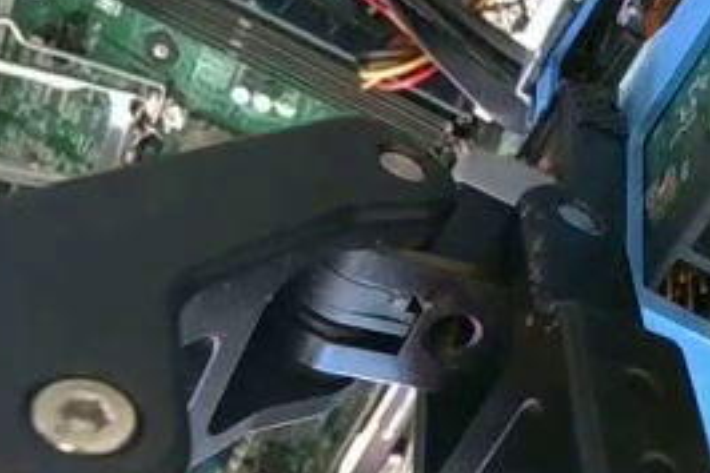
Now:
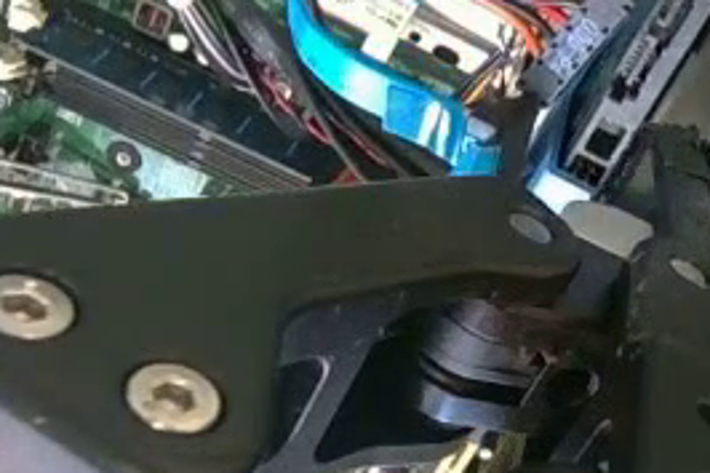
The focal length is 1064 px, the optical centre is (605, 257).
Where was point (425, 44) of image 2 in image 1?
out of view
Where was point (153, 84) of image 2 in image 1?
out of view
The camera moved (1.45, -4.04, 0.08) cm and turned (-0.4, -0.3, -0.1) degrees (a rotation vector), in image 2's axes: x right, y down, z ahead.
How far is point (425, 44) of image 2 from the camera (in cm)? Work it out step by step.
Same point in image 1: out of view, so can't triangulate
Depth by eye ≈ 34.7 cm
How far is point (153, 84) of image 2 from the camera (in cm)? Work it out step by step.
Same point in image 1: out of view, so can't triangulate
Depth by eye ≈ 32.4 cm
